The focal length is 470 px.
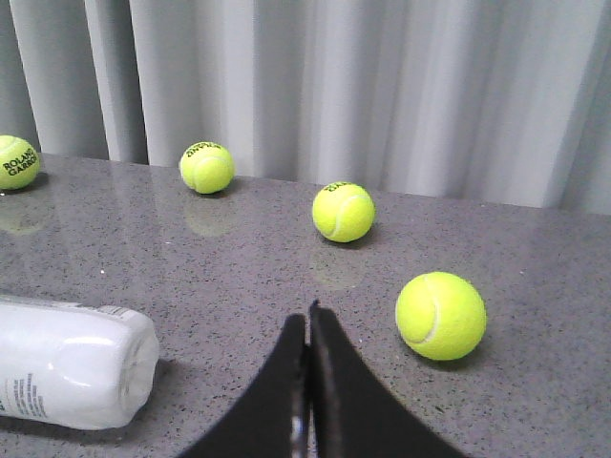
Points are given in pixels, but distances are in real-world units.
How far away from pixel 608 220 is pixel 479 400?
39.2 centimetres

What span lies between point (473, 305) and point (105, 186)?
1.599 ft

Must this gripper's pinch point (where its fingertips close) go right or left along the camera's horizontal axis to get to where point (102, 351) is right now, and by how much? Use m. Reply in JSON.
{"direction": "left", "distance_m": 0.120}

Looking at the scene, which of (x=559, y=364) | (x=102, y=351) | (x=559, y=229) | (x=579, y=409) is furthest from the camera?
(x=559, y=229)

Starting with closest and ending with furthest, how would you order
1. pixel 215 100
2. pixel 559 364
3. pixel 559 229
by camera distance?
pixel 559 364 → pixel 559 229 → pixel 215 100

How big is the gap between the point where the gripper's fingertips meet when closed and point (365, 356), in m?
0.271

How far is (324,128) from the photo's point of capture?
2.127ft

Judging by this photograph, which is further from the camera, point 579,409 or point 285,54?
point 285,54

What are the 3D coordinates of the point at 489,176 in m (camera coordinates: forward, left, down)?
(0.661, -0.261, -0.059)

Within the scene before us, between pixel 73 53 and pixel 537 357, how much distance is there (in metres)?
0.687

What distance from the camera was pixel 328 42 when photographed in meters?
0.596

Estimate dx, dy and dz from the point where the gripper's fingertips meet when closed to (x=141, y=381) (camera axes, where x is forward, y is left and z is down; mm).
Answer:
(189, 107, 73)

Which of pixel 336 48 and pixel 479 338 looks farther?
pixel 336 48

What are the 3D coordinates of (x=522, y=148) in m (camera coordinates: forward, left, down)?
(0.622, -0.289, -0.091)

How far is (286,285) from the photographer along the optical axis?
44.9cm

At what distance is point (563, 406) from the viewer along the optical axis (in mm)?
337

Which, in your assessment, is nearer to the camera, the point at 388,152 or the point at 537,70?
the point at 537,70

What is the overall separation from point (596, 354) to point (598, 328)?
0.038 metres

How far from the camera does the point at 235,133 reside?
26.21 inches

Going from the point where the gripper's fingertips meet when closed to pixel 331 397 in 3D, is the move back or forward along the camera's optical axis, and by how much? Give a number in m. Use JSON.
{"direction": "back", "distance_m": 0.039}

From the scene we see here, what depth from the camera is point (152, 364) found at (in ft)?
1.040

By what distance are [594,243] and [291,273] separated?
1.172 feet

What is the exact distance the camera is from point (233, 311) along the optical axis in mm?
413

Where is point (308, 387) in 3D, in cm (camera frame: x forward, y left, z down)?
(8.9, -0.1, 3.2)

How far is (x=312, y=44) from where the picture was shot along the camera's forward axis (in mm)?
614

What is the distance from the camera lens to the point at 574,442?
1.022 ft

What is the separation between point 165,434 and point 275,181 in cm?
41.1
